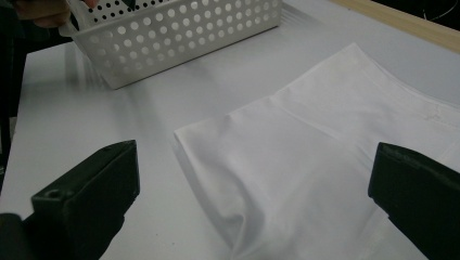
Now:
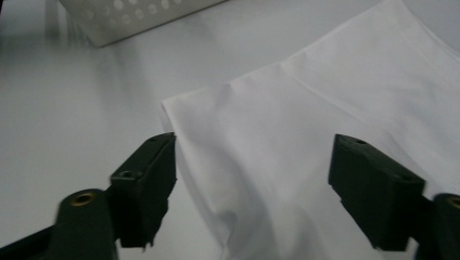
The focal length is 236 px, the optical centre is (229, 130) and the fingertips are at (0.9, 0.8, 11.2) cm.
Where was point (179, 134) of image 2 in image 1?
[191, 157]
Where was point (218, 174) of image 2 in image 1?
[225, 186]
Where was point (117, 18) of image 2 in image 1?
[131, 66]
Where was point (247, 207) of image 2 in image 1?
[251, 210]
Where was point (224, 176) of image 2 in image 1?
[230, 187]
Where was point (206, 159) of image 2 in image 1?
[214, 175]
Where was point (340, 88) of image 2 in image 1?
[318, 114]
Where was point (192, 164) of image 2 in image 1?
[203, 179]
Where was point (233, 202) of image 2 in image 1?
[240, 207]
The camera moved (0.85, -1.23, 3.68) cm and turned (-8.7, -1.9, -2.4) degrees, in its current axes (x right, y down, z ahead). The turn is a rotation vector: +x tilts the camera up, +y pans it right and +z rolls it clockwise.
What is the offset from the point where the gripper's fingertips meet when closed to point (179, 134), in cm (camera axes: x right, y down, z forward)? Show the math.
Match in image 1: (191, 157)
Lens distortion: small
Without the rotation = (191, 157) rotated by (8.7, 1.9, 2.4) degrees = (199, 120)
Parallax in x = 199 - 179 = 20 px
Pixels from centre = 199 - 229 = -30 px
Depth = (focal length · move right - pixels from centre · move ahead) / parallax = (236 · 0.85 - (-30) · 3.68) / 20 = (200.6 - (-110.4)) / 20 = 311 / 20 = 15.6 cm
Right of the camera = (x - centre x) · depth / focal length = (179 - 229) · 15.6 / 236 = -3.3 cm
Down from the camera = (y - centre y) · depth / focal length = (134 - 130) · 15.6 / 236 = 0.3 cm
Offset = (right, down, depth) - fingertips = (-3.3, 0.3, 15.6) - (0.9, 0.8, 11.2) = (-4.2, -0.5, 4.4) cm
Between the fingers? no
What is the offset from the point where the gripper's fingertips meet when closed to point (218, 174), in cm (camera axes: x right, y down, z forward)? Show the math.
Match in image 1: (225, 186)
Lens distortion: small
Without the rotation = (225, 186) rotated by (8.7, 1.9, 2.4) degrees = (231, 149)
Parallax in y = 149 - 174 = -25 px
Pixels from centre = 149 - 130 = 19 px
Depth = (focal length · move down - pixels from centre · move ahead) / parallax = (236 · (-1.23) - 19 · 3.68) / (-25) = (-290.28 - 69.92) / (-25) = -360.2 / (-25) = 14.4 cm
Right of the camera = (x - centre x) · depth / focal length = (218 - 229) · 14.4 / 236 = -0.7 cm
Down from the camera = (y - centre y) · depth / focal length = (174 - 130) · 14.4 / 236 = 2.7 cm
Offset = (right, down, depth) - fingertips = (-0.7, 2.7, 14.4) - (0.9, 0.8, 11.2) = (-1.6, 1.9, 3.2) cm
Between the fingers? no
